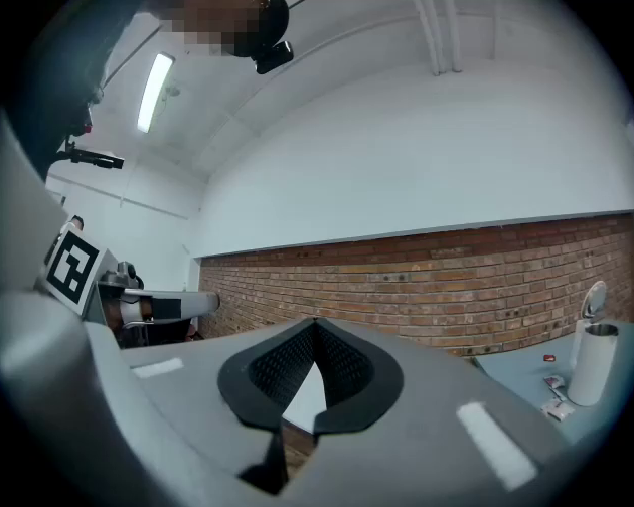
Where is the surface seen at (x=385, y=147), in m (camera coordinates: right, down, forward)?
(0.420, -0.642, 0.756)

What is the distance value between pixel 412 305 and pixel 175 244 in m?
3.212

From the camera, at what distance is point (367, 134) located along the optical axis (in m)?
0.832

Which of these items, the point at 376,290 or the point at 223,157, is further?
the point at 223,157

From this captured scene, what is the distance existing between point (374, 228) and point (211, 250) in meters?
1.954

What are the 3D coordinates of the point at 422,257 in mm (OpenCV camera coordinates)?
(563, 23, 718)

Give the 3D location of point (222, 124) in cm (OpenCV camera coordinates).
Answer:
(-126.7, -171.7, 144.1)

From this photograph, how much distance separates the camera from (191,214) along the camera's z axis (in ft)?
7.487

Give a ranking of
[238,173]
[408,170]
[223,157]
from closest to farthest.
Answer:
[408,170], [238,173], [223,157]

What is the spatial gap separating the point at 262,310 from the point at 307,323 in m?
1.357

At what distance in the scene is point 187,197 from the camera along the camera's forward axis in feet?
7.216

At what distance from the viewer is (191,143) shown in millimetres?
1637

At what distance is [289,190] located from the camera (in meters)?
1.126

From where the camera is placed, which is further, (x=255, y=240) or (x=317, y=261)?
(x=255, y=240)

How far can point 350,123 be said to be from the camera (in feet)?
3.008

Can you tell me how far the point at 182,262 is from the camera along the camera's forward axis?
6.921 feet

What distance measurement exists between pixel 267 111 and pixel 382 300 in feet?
7.476

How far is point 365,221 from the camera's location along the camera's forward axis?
774mm

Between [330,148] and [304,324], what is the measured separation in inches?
47.61

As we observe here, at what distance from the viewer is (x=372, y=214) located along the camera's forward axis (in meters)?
0.759

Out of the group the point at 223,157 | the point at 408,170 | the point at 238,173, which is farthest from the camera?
the point at 223,157

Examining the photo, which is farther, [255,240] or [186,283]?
[186,283]

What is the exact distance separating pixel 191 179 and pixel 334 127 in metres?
2.861
